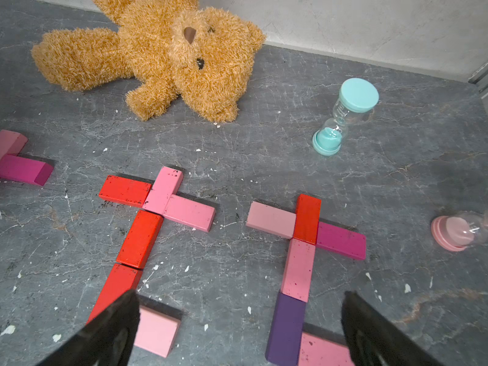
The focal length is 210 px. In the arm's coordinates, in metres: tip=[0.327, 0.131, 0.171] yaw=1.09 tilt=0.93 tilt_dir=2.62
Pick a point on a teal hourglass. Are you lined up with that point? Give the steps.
Teal hourglass: pixel (341, 116)
Going straight down, the gripper lands at: (237, 296)
Error right in the picture ≈ 0.127 m
Error up in the picture ≈ 0.191 m
Picture right, in the arm's axes = (cos(yaw), sin(yaw)) = (cos(1.09), sin(1.09)) = (0.462, 0.887)
Picture up, in the arm's axes = (-sin(yaw), cos(yaw)) = (-0.887, 0.462)
Move = error right × picture right + error up × picture up = 0.127 × (0.462, 0.887) + 0.191 × (-0.887, 0.462) = (-0.111, 0.201) m
Goal = tip + move = (0.327, 0.131) + (-0.111, 0.201) = (0.216, 0.332) m
Length of the move = √((-0.111)² + 0.201²) = 0.230 m
Lined up (within 0.02 m)? 0.230 ≥ 0.02, so no
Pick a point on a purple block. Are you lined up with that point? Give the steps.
Purple block: pixel (286, 329)
Going straight down, the gripper lands at: (237, 296)
Error right in the picture ≈ 0.052 m
Error up in the picture ≈ -0.028 m
Picture right, in the arm's axes = (cos(yaw), sin(yaw)) = (cos(1.09), sin(1.09)) = (0.462, 0.887)
Picture up, in the arm's axes = (-sin(yaw), cos(yaw)) = (-0.887, 0.462)
Move = error right × picture right + error up × picture up = 0.052 × (0.462, 0.887) + (-0.028) × (-0.887, 0.462) = (0.049, 0.033) m
Goal = tip + move = (0.327, 0.131) + (0.049, 0.033) = (0.376, 0.164) m
Length of the move = √(0.049² + 0.033²) = 0.059 m
Lined up (within 0.02 m)? 0.059 ≥ 0.02, so no
